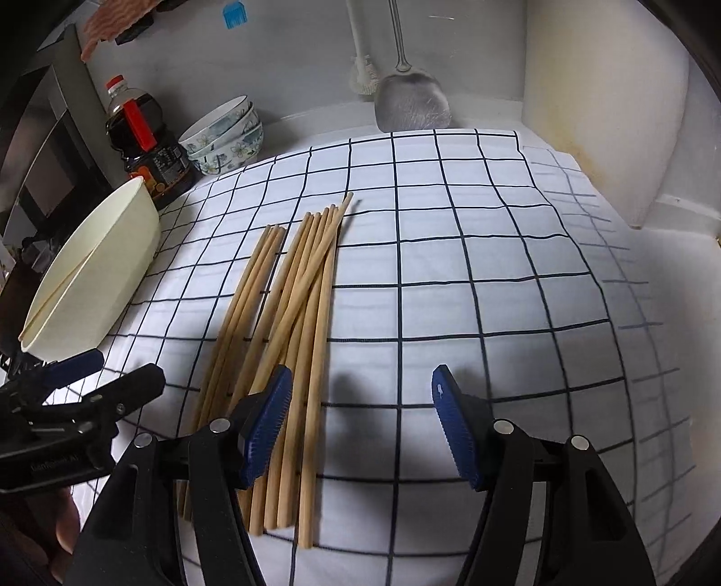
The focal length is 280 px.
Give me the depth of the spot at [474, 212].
About 20.2 cm from the camera.

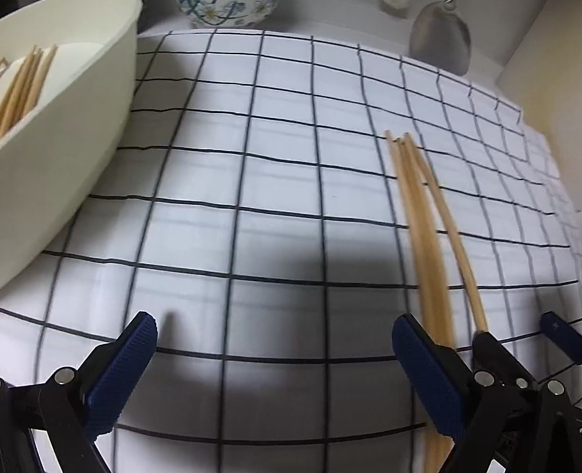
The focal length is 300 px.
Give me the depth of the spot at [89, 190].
About 13.0 cm from the camera.

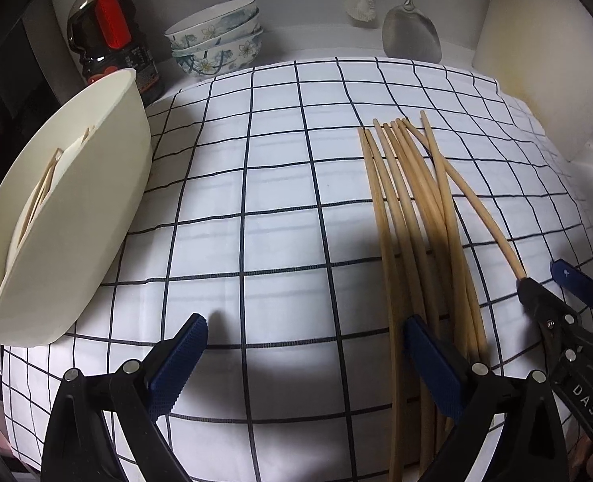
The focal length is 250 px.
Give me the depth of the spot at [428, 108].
About 19.8 cm from the camera.

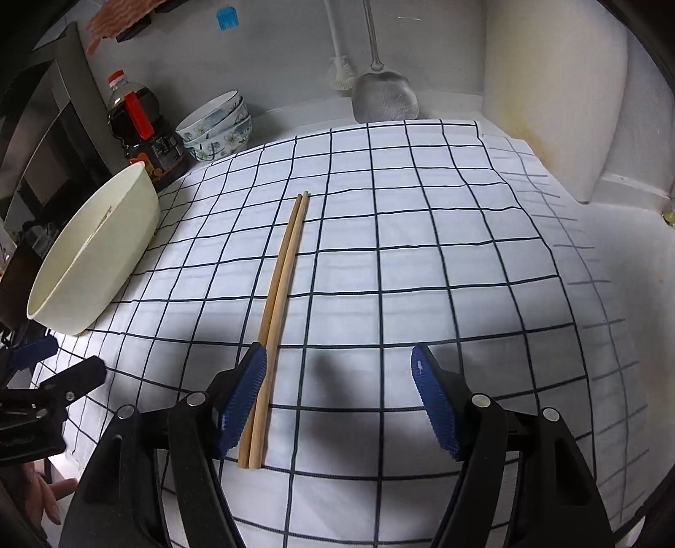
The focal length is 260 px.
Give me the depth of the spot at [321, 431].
About 12.7 cm from the camera.

